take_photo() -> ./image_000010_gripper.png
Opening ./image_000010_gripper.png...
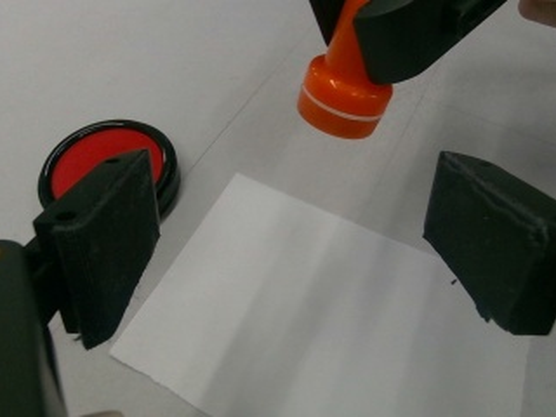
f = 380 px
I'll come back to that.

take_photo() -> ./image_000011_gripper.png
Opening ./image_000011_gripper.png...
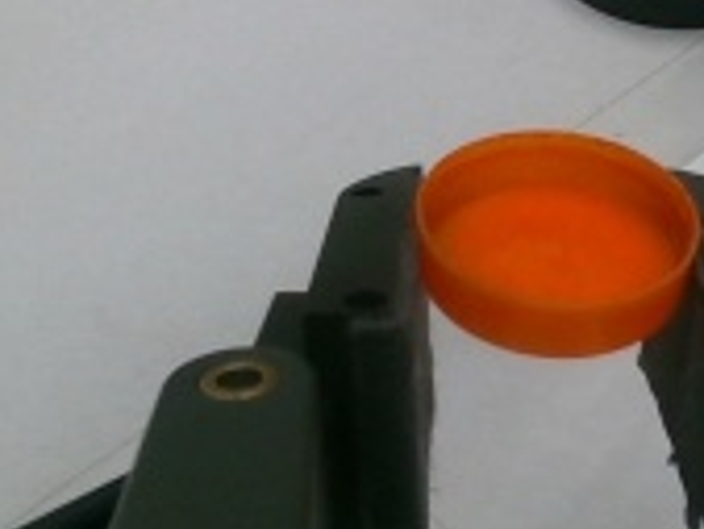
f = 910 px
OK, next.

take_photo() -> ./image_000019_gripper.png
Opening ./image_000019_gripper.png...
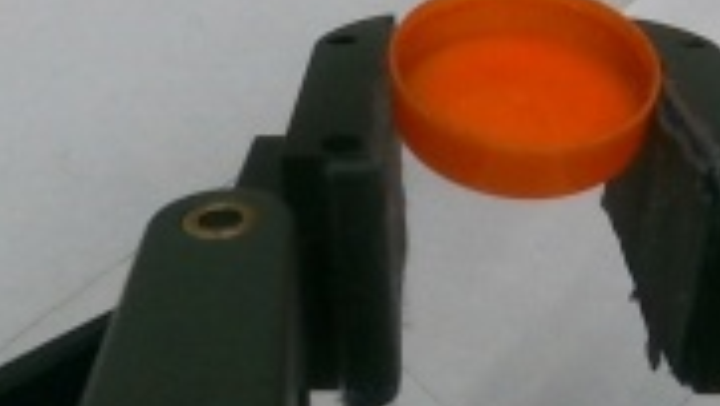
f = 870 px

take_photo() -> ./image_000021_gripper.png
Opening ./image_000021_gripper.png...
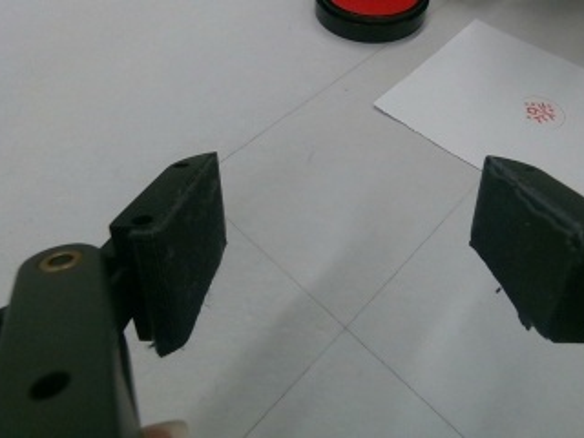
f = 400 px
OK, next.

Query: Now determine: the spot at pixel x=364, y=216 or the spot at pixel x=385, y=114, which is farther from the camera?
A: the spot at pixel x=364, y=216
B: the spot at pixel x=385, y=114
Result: B
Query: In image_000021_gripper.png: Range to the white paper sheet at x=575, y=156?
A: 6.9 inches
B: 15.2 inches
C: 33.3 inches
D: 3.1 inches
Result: A
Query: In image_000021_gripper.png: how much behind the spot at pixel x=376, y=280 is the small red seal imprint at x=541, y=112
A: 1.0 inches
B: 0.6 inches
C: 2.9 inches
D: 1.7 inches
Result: D
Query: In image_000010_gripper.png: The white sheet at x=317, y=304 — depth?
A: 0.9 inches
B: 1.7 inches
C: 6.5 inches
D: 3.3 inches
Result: C
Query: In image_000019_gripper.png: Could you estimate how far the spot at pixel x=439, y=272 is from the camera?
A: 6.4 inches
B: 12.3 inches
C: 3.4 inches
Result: A
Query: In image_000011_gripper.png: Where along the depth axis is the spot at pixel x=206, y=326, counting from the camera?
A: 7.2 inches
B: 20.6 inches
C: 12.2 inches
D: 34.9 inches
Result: A
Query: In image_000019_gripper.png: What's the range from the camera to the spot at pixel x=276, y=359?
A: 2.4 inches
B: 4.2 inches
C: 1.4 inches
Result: A
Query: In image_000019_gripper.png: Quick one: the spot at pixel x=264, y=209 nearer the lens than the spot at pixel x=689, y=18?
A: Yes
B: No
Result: A
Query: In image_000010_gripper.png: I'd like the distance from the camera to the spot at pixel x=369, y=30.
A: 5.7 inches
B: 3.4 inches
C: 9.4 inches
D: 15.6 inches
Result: B
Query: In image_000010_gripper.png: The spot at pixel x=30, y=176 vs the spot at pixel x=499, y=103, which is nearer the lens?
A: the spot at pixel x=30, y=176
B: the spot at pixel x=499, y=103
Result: A
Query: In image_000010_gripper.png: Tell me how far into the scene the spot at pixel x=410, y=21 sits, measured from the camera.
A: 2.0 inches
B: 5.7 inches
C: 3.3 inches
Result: C
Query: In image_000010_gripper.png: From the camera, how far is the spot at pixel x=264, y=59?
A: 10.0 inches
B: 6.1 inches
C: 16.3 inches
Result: A
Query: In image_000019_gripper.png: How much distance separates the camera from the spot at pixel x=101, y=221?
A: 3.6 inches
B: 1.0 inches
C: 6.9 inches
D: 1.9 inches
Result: C
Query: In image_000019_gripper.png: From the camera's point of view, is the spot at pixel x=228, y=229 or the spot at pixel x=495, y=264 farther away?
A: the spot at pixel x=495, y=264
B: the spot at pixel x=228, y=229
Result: A
